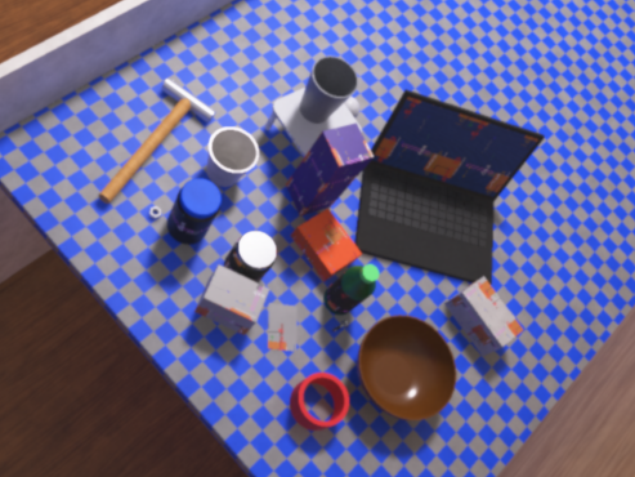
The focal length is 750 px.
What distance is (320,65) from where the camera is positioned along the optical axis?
1.40 metres

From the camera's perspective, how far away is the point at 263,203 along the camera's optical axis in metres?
1.45

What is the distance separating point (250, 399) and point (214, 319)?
152mm

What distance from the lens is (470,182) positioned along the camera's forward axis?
5.227 feet

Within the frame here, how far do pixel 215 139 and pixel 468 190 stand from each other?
55.7 cm

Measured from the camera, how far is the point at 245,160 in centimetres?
142.3

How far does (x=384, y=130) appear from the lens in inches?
58.89

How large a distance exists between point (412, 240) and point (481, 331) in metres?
0.22

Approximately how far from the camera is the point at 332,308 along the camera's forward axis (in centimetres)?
139.2

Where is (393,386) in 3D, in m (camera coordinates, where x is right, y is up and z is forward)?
(0.140, -0.272, 1.388)

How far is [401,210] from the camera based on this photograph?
1536 millimetres

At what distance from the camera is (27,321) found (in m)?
1.96

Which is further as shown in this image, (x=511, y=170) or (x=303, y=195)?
(x=511, y=170)

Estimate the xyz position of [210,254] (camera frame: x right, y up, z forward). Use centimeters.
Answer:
(-19.4, -2.9, 136.5)

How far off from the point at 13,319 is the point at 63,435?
0.34 m

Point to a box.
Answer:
(329,168)

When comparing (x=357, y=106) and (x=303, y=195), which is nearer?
(x=303, y=195)
